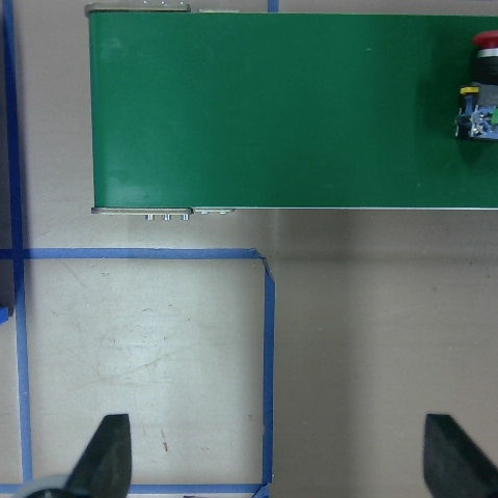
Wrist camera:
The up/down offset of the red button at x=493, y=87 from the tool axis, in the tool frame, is 6 in up.
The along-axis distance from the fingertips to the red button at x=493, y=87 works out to 9 in.
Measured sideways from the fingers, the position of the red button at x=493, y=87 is 7 in to the right.
